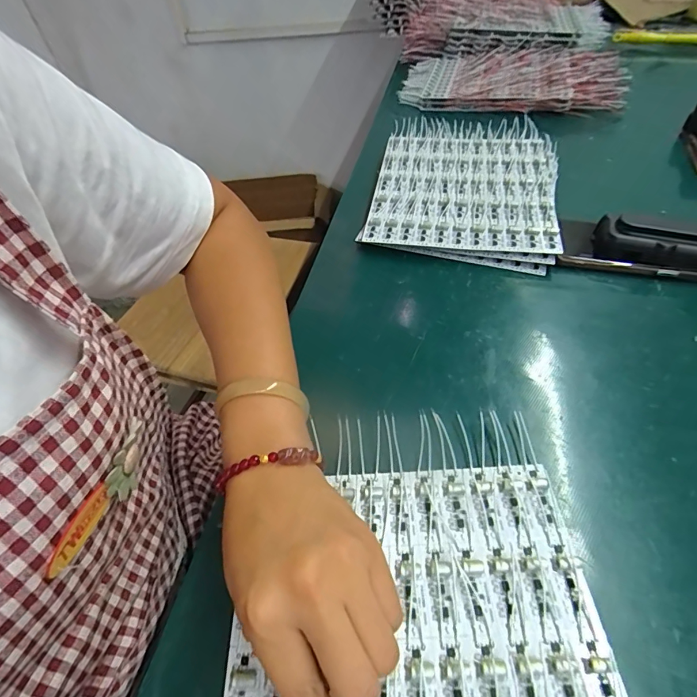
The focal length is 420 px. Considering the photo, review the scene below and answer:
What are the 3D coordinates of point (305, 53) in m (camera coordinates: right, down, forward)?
(-0.131, -0.886, 1.259)

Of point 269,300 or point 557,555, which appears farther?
point 269,300

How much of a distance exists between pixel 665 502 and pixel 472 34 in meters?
0.841

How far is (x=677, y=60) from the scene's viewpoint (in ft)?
2.471

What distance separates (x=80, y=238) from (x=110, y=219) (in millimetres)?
22

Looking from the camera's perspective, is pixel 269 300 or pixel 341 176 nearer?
pixel 269 300

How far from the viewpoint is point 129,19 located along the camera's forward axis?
51.81 inches

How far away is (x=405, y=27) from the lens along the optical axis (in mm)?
972

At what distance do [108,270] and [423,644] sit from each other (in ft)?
0.936

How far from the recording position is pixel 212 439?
16.62 inches

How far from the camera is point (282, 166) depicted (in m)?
1.579

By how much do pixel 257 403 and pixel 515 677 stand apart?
19.6 centimetres

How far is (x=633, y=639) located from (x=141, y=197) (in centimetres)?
37.6

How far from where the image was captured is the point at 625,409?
1.030ft

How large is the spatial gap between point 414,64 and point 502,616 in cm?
90.6

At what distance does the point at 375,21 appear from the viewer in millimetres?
1023

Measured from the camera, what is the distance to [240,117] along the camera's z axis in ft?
4.893

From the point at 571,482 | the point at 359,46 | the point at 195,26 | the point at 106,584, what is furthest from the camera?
the point at 195,26

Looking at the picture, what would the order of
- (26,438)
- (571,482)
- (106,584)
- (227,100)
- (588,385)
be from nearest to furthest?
(26,438) < (106,584) < (571,482) < (588,385) < (227,100)

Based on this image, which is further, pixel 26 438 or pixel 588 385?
pixel 588 385

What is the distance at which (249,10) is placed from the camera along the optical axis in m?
1.209

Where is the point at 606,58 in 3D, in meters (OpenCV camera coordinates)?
(0.429, -0.481, 0.696)

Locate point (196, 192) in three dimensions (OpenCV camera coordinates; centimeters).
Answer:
(-10.9, -11.2, 30.0)
